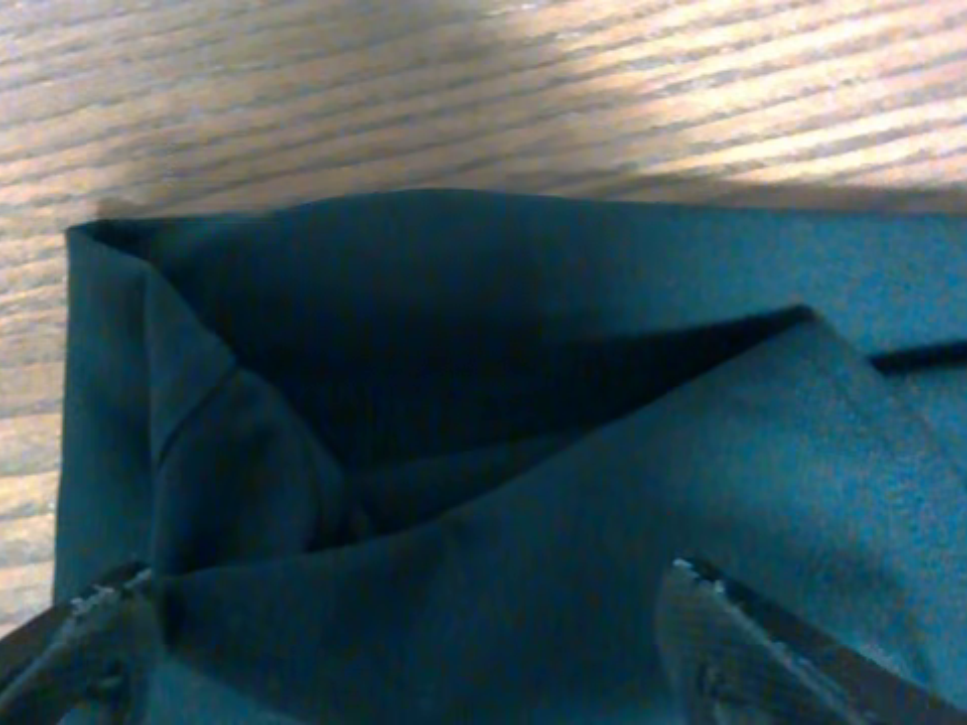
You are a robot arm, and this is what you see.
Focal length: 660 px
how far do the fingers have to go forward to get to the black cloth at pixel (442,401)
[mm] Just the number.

50

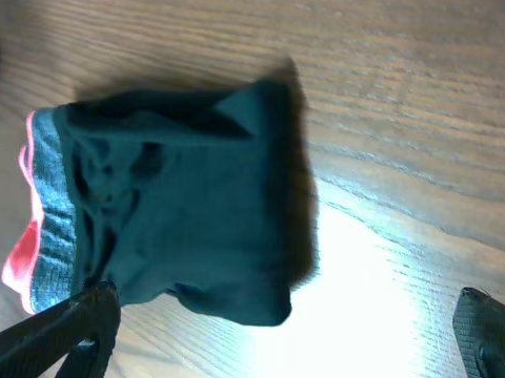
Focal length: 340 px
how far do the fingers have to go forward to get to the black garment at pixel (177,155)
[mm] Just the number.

162

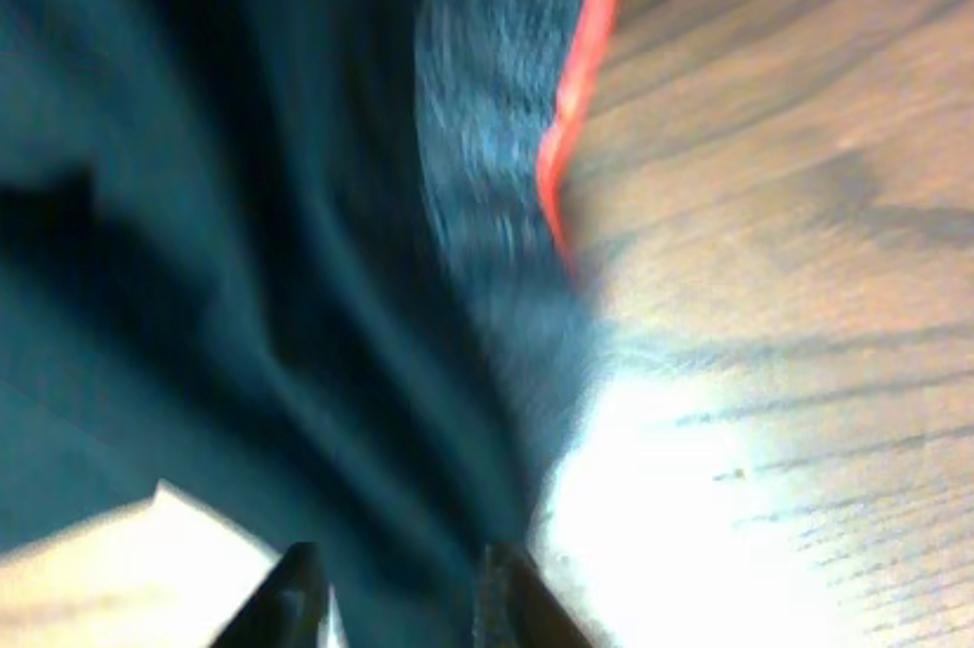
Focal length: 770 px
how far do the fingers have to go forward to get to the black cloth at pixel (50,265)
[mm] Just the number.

127

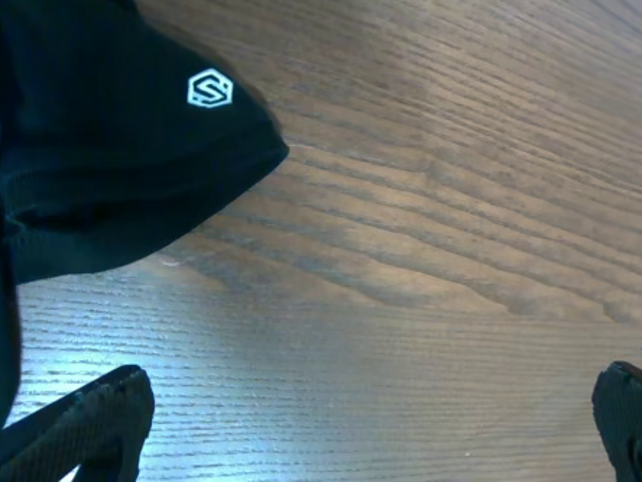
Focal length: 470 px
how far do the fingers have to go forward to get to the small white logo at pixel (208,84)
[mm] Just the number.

124

